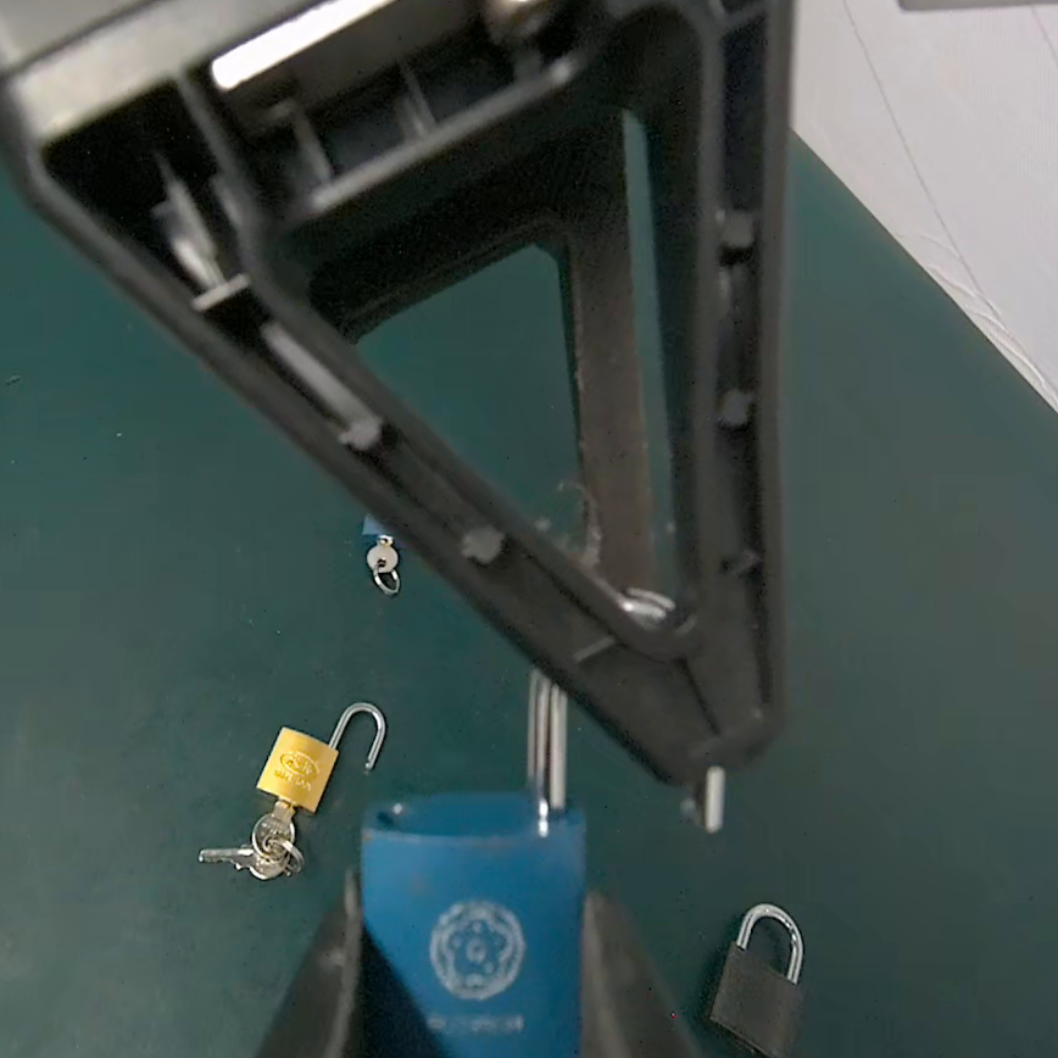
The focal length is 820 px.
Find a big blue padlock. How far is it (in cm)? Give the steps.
Location: (468, 861)
Edges: (369, 937), (579, 932)
Span in pixels = sqrt((579 - 369)^2 + (937 - 932)^2) = 210 px
Real span ≈ 2.2 cm
Depth = focal length * real span / span in pixels = 820 * 2.2 / 210 = 8.6 cm
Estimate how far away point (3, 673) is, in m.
0.33
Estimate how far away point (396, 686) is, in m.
0.36
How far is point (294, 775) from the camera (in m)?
0.32
